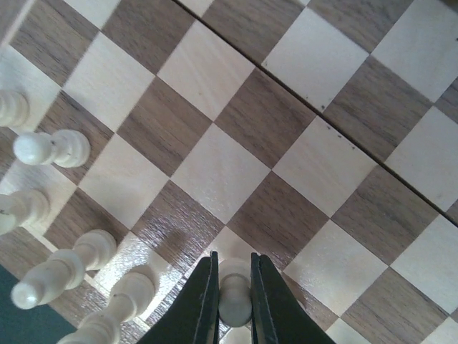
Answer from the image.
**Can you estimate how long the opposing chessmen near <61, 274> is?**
My estimate is 4 centimetres.

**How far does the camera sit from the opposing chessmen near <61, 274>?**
That's 9 centimetres.

